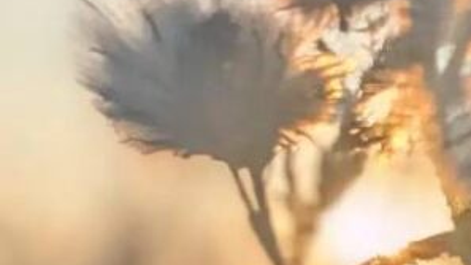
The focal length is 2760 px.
measured depth of the wilted flower bud at (x=205, y=76): 26 centimeters
real distance the point at (x=108, y=92) to the point at (x=467, y=153): 4 centimeters
line length the point at (x=465, y=149) to the wilted flower bud at (x=205, y=76): 3 centimeters
